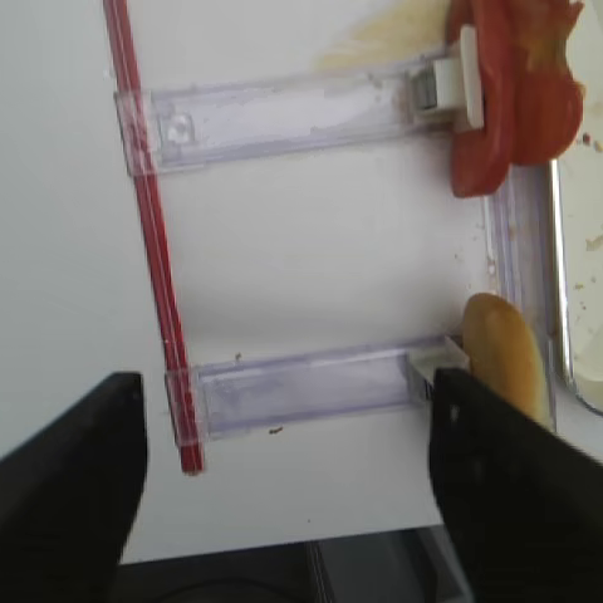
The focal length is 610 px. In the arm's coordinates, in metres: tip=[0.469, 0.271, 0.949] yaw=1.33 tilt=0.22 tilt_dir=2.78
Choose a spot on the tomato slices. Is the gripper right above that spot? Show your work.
Tomato slices: pixel (511, 101)
Going straight down, the gripper lands at: (274, 271)
Gap right in the picture ≈ 0.093 m
Gap up in the picture ≈ 0.074 m
Picture right, in the arm's axes = (cos(yaw), sin(yaw)) = (cos(1.33), sin(1.33)) = (0.238, 0.971)
Picture up, in the arm's axes = (-sin(yaw), cos(yaw)) = (-0.971, 0.238)
Move = gap right × picture right + gap up × picture up = 0.093 × (0.238, 0.971) + 0.074 × (-0.971, 0.238) = (-0.050, 0.108) m
Goal = tip + move = (0.469, 0.271) + (-0.050, 0.108) = (0.419, 0.379) m
Length of the move = √((-0.050)² + 0.108²) = 0.119 m
Lined up (within 0.02 m)? 0.119 ≥ 0.02, so no
